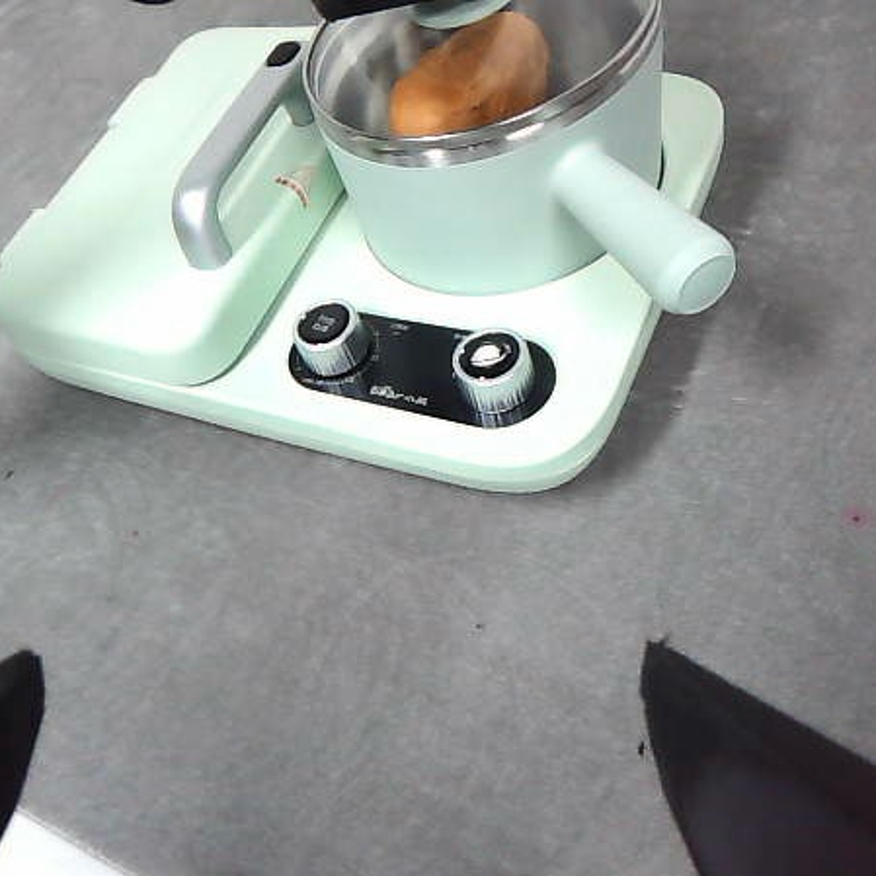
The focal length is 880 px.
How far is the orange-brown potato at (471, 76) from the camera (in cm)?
38.9
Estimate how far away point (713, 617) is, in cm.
36.3
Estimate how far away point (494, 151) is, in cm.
35.5
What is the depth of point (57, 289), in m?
0.479
